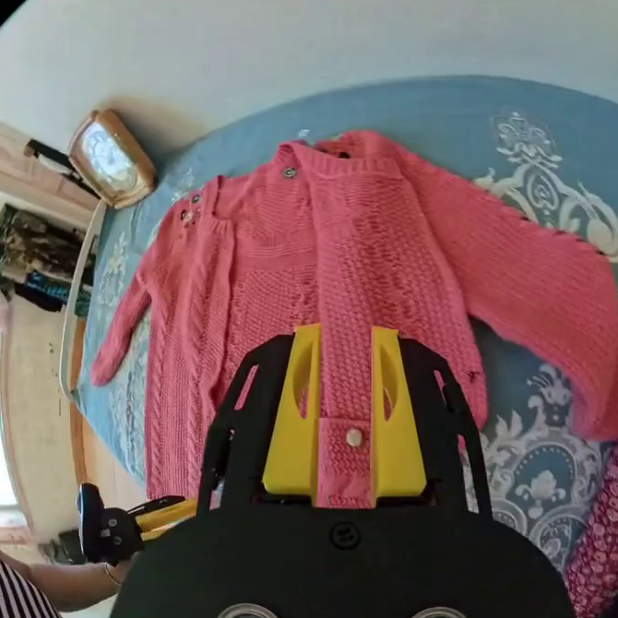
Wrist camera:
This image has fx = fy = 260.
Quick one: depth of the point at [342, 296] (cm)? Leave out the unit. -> 26.7
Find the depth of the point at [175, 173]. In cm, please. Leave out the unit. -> 65.1
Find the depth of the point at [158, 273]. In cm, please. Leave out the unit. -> 49.4
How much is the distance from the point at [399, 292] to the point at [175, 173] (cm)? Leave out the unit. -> 73.1
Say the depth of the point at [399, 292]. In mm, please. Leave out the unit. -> 249
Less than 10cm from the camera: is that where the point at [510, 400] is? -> no
